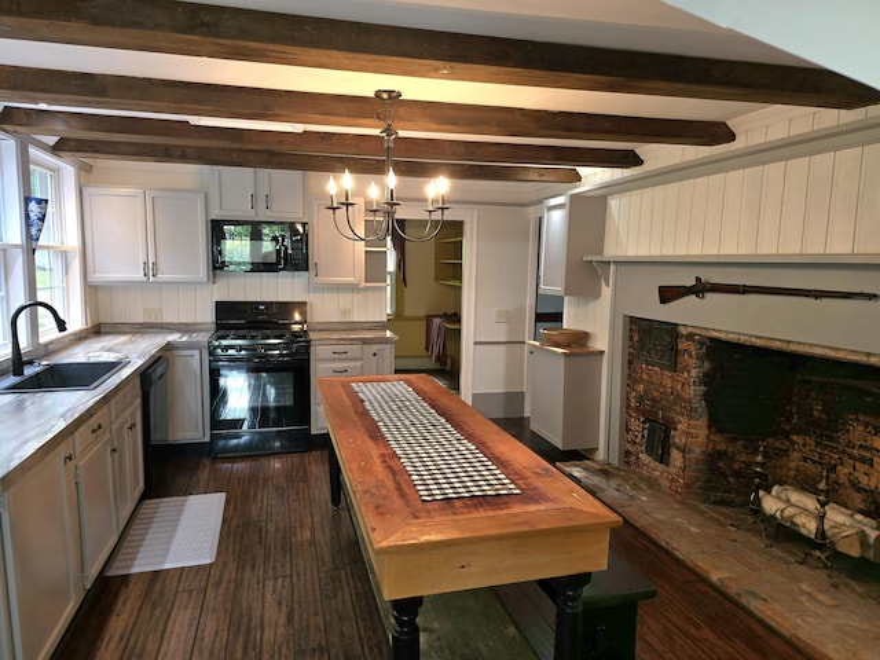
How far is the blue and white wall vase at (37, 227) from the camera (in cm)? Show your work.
Edge pixels: (40, 197), (32, 251)
True size ≈ 33.2 cm
Size in the image = sqrt((40 - 32)^2 + (251 - 197)^2) = 55 px
Focal length ≈ 560 px
Depth = focal length * true size / size in the image = 560 * 33.2 / 55 = 338.0 cm
